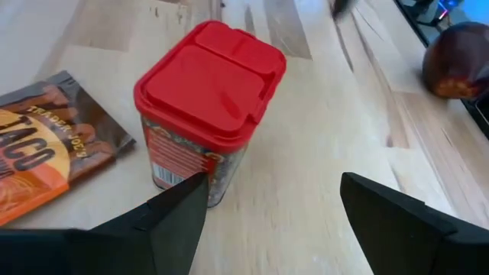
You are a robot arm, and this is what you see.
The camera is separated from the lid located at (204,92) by nine centimetres.
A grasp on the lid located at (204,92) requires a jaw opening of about five centimetres.
